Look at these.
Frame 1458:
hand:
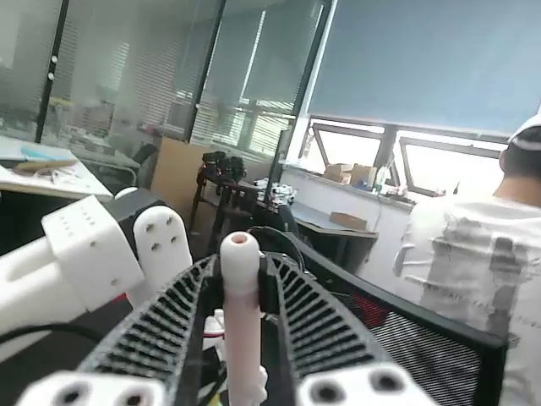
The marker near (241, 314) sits 13 cm from the camera.
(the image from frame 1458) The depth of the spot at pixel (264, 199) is 208 cm.
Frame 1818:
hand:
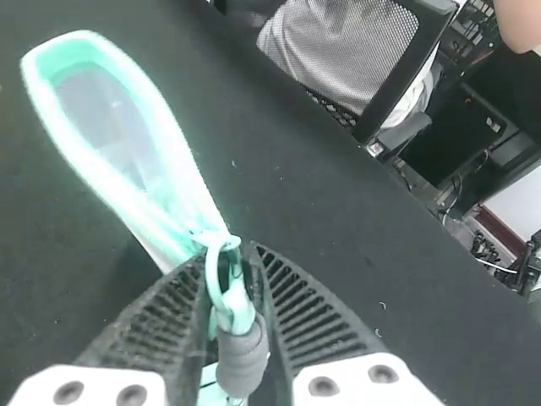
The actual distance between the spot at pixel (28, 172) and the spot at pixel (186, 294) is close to 30 cm.
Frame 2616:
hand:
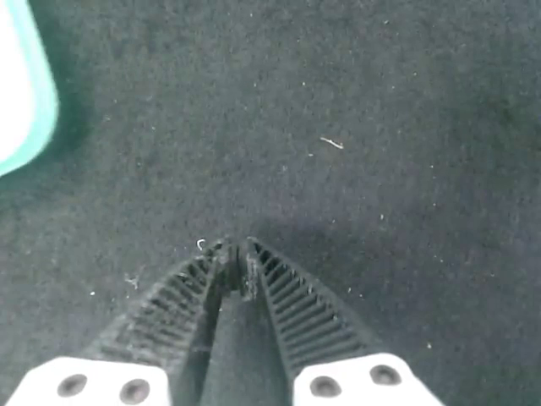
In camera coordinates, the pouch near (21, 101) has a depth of 14 cm.
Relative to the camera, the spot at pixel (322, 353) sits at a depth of 9 cm.
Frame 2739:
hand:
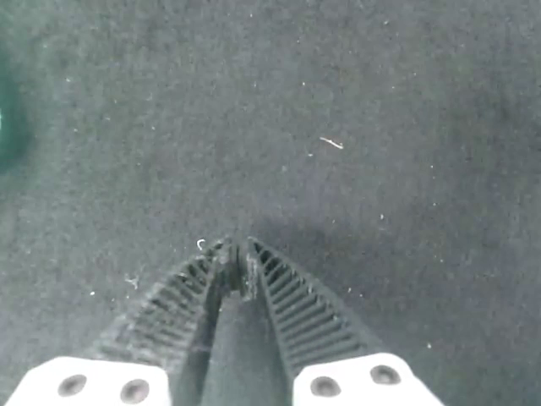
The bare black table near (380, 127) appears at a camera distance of 16 cm.
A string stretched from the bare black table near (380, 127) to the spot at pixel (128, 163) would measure 10 cm.
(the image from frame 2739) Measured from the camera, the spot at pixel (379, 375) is 8 cm away.
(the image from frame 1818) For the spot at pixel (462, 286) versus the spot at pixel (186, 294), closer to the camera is the spot at pixel (186, 294).
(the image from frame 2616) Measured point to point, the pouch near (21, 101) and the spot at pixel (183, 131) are 6 cm apart.
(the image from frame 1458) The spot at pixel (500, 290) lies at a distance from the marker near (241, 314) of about 66 cm.
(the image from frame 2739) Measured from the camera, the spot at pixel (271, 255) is 12 cm away.
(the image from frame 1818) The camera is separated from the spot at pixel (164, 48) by 47 cm.
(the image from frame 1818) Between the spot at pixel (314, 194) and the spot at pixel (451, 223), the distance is 103 cm.
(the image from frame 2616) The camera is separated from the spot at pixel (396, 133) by 15 cm.
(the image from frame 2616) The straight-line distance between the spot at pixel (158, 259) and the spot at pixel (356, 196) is 8 cm.
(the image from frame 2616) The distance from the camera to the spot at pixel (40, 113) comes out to 14 cm.
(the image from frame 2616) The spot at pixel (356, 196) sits 15 cm from the camera.
